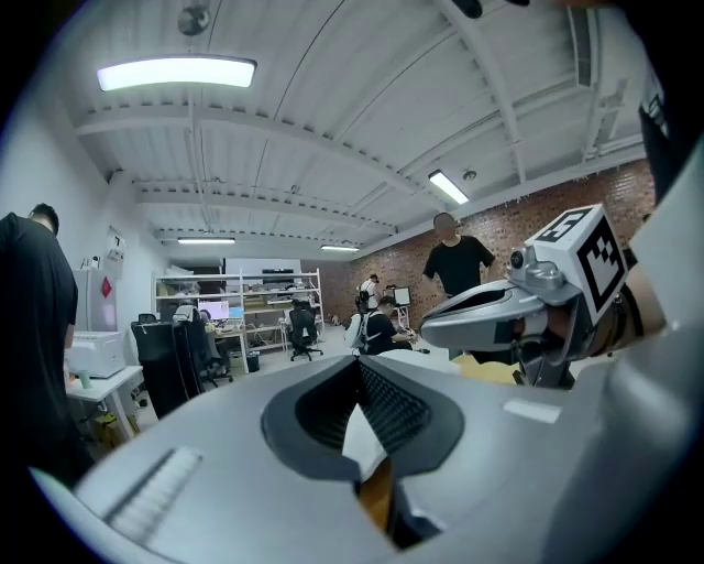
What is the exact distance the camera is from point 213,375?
1.572 m
